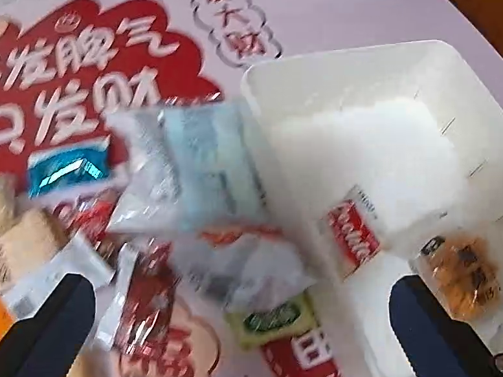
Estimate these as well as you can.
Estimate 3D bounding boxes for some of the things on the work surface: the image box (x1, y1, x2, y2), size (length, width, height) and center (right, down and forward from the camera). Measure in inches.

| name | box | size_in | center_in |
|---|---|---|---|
| light blue plastic package | [27, 137, 111, 198] | [3.2, 1.8, 0.8] | [-6.6, -0.7, 13.2] |

